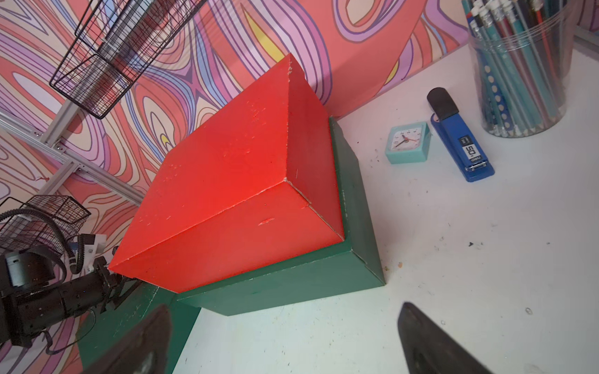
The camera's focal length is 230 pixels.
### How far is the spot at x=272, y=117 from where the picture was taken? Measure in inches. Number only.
11.1

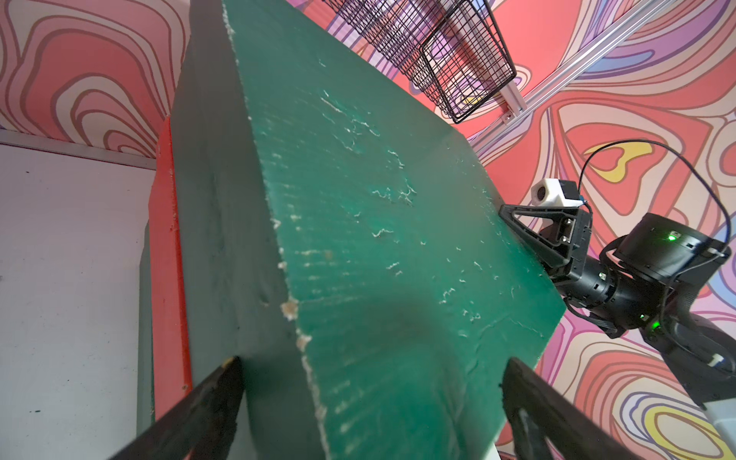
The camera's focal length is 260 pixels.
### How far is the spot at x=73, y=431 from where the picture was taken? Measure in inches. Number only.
9.7

